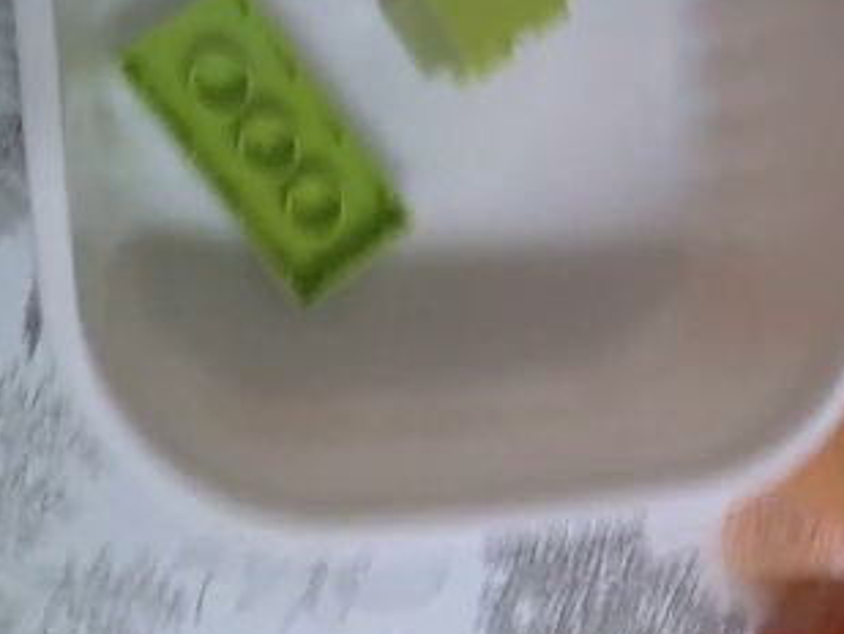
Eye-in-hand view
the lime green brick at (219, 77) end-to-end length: 6 cm
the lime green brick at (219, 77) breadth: 3 cm
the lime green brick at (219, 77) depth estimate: 22 cm
